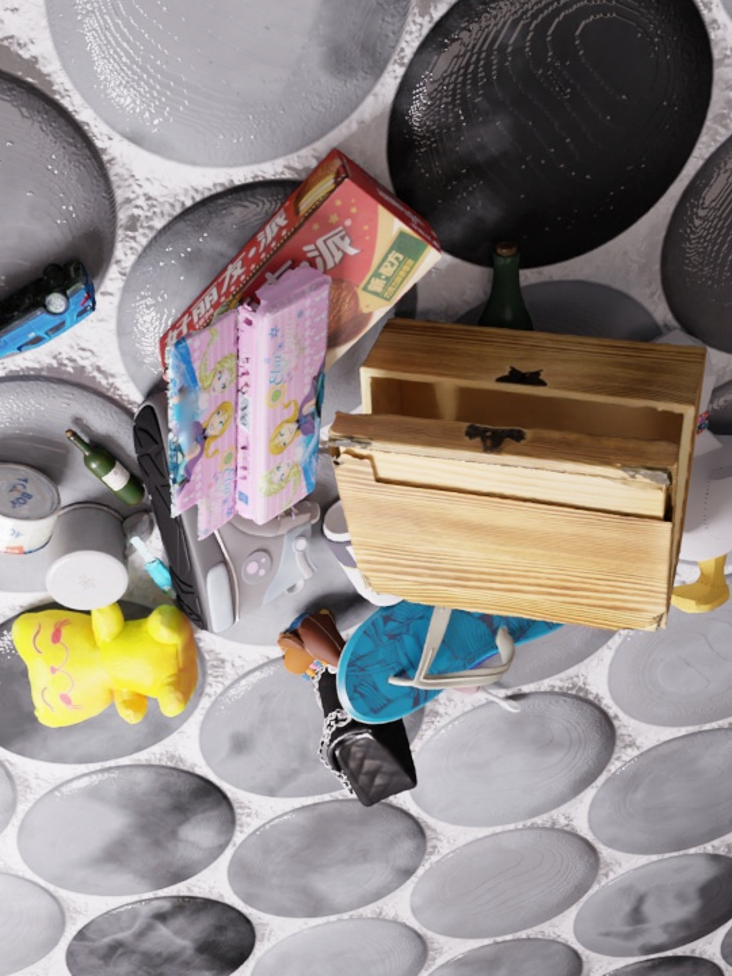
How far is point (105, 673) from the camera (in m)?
1.231
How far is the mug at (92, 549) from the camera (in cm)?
121.1
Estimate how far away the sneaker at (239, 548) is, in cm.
118.9
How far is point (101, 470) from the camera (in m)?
1.157
